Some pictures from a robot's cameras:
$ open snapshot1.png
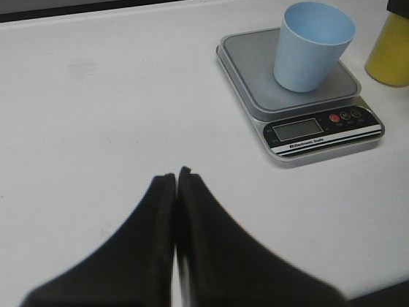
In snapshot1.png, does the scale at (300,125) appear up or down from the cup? Down.
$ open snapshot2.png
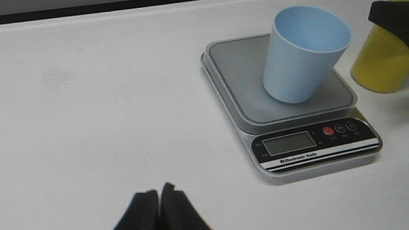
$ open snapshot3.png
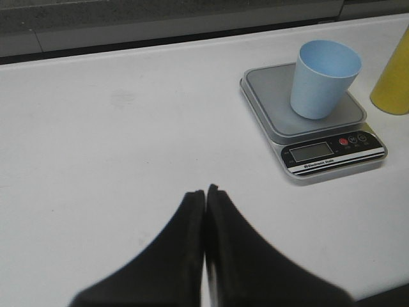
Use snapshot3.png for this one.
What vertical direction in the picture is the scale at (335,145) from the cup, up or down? Down.
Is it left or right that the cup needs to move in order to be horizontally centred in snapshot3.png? Left.
